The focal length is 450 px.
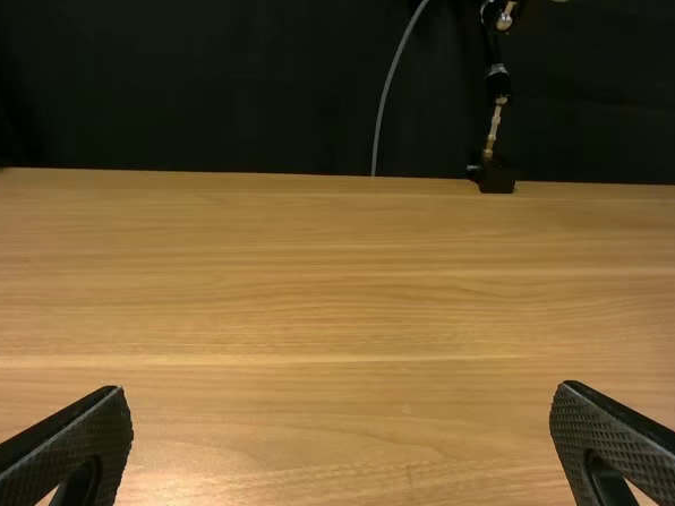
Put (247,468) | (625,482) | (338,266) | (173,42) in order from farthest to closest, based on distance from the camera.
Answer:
(173,42) > (338,266) > (247,468) > (625,482)

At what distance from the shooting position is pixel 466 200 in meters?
0.57

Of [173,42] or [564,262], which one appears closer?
[564,262]

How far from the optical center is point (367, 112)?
25.12 inches

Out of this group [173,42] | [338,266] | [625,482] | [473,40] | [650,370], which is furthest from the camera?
[473,40]

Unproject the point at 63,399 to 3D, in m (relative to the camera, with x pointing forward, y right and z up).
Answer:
(0.267, -0.167, -0.090)

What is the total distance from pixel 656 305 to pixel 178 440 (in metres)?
0.40

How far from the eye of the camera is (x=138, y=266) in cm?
39.6

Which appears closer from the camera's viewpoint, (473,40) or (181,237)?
(181,237)

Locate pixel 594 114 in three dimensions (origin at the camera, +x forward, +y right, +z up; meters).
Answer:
(0.683, 0.398, 0.215)

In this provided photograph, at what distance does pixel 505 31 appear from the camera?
48.8cm

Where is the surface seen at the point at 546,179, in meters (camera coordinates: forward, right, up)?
(0.726, 0.343, 0.121)

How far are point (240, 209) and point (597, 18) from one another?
0.56 metres

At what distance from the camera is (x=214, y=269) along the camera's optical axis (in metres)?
0.40

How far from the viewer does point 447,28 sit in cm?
59.8

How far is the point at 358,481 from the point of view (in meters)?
0.23

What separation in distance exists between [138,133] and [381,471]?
565 millimetres

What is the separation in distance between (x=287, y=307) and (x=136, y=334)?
11.3 centimetres

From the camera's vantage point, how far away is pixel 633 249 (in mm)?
480

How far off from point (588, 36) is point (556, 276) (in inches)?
16.51

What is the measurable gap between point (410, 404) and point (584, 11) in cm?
62.2

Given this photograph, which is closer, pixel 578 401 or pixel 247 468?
pixel 578 401

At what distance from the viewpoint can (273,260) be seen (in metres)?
0.42
